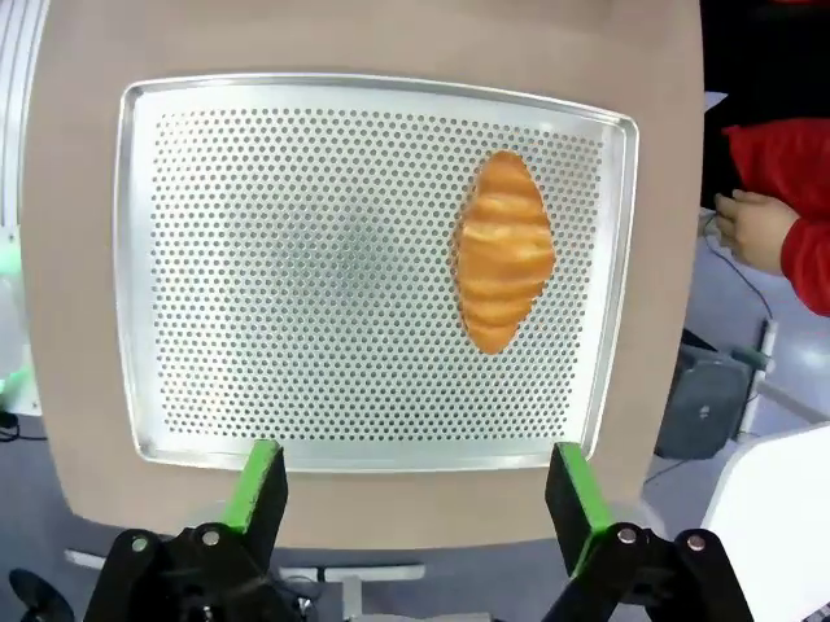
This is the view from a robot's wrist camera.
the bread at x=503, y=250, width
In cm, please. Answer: 7.1 centimeters
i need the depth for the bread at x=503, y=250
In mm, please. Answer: 307 millimeters
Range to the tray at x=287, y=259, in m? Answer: 0.334 meters
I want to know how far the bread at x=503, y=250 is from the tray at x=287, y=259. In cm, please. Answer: 15.5 centimeters
